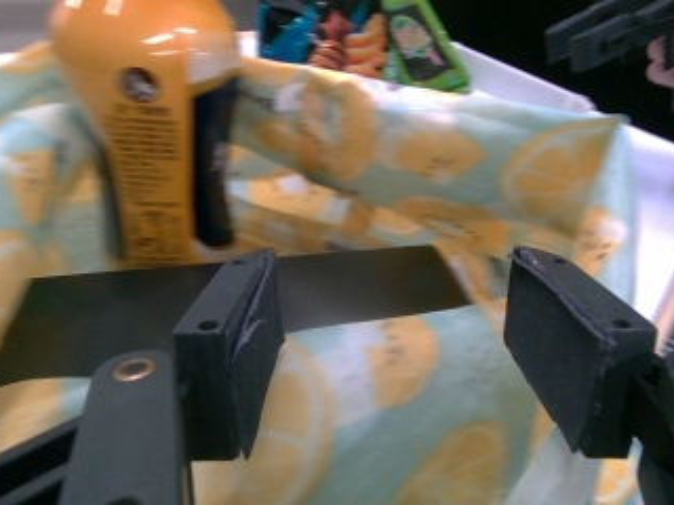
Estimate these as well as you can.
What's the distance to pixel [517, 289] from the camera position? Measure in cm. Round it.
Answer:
Depth: 9 cm.
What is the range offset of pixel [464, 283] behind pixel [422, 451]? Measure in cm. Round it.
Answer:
7 cm, approximately.
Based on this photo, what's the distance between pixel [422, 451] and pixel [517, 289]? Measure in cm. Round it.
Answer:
Looks like 5 cm.
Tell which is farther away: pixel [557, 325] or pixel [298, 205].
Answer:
Pixel [298, 205] lies farther out.
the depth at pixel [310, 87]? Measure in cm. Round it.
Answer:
Close to 16 cm.
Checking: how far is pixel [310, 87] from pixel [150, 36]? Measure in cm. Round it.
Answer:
Estimated: 5 cm.
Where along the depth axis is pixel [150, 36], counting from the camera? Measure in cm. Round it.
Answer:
Approximately 14 cm.
